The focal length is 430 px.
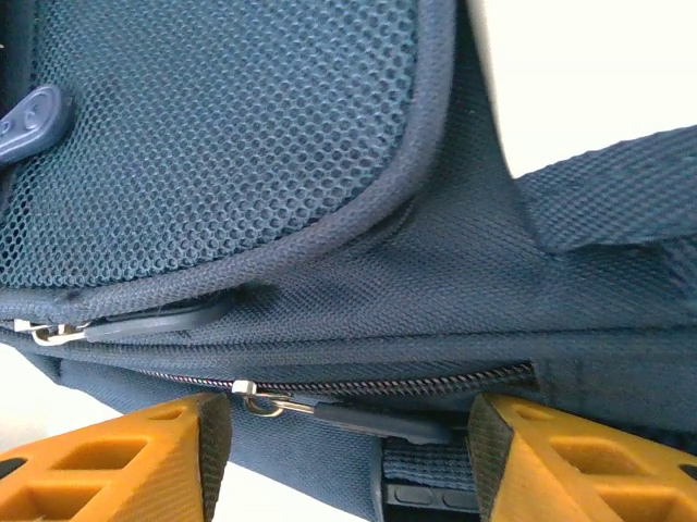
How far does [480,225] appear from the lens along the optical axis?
6.7cm

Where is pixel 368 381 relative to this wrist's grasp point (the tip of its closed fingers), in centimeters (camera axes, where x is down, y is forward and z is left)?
(-0.9, -0.8, -0.4)

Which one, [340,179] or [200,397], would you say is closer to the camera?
[340,179]

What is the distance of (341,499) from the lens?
0.105m

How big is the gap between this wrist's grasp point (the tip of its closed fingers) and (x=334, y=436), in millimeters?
11

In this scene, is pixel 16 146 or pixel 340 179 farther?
pixel 16 146

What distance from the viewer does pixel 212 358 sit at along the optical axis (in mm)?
86

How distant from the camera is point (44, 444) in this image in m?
0.069

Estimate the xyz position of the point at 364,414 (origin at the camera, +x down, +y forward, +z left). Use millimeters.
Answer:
(33, 90, -4)

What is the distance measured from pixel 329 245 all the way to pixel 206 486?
0.054m

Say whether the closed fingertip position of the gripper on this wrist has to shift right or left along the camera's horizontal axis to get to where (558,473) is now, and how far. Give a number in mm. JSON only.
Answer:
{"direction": "right", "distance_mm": 29}

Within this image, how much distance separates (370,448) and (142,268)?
64 mm

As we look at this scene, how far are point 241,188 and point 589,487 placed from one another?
67 millimetres

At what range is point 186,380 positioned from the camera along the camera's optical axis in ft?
0.320

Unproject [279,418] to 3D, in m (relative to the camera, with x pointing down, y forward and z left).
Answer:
(0.039, 0.104, 0.016)

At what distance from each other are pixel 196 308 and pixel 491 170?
0.179 ft

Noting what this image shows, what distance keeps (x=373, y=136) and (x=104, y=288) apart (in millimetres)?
53

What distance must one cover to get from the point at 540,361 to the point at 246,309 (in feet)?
0.174

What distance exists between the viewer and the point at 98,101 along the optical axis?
8.6 centimetres

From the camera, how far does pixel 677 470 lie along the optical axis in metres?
0.061

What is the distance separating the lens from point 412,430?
3.46 inches

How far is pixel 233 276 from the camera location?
0.069 m

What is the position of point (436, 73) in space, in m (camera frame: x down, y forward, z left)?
(-0.026, 0.059, -0.012)
